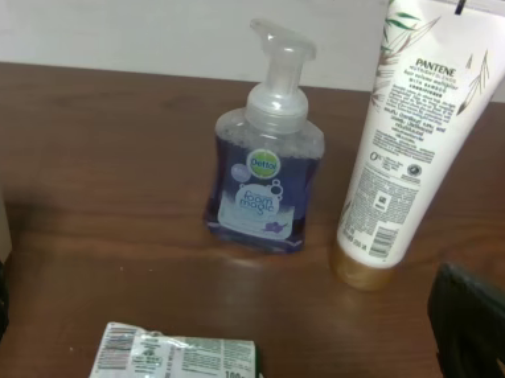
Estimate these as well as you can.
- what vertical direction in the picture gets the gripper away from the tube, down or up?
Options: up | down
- down
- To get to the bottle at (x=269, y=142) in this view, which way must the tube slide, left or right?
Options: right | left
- left
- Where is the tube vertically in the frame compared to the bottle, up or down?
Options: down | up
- up
